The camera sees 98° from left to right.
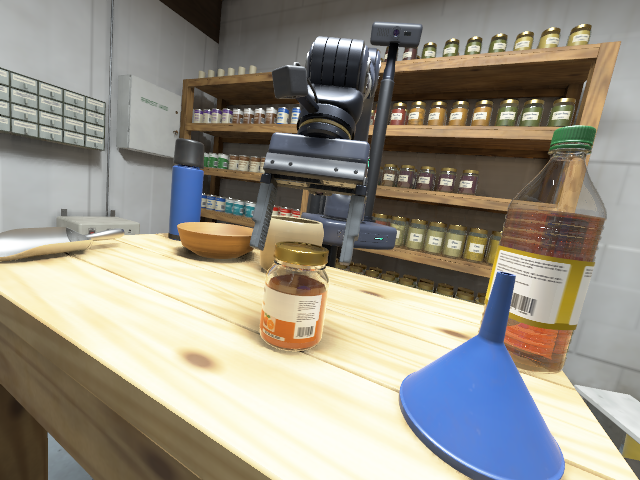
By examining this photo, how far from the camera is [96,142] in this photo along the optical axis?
164.9 centimetres

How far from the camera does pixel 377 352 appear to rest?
311mm

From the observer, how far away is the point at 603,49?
1087 millimetres

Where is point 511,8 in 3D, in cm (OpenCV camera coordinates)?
(105.8, -128.0, 152.5)

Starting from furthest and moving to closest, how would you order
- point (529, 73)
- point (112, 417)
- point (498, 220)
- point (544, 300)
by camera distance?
point (498, 220), point (529, 73), point (544, 300), point (112, 417)

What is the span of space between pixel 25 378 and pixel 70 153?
1.939 meters

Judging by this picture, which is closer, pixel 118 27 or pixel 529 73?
pixel 529 73

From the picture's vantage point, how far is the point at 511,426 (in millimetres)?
182

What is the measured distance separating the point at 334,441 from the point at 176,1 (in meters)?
2.901

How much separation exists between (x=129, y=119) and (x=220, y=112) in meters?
0.587

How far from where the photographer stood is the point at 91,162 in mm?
1787

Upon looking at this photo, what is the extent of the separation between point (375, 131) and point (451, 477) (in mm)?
1085

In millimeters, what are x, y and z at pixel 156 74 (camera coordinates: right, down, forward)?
(-1208, -1223, 2038)

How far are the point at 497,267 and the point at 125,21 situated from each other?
255.5cm

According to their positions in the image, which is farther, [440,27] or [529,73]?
[440,27]

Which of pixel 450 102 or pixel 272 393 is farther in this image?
pixel 450 102

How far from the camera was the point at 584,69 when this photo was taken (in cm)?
125.2

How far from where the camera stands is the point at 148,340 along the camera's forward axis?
0.273 meters

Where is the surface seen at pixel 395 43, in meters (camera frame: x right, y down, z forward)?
(0.283, -0.737, 1.034)

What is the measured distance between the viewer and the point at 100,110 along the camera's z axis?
163.7 centimetres

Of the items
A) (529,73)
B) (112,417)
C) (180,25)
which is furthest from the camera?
(180,25)

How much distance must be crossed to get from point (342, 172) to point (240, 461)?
0.250 metres

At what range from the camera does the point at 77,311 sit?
30.9cm
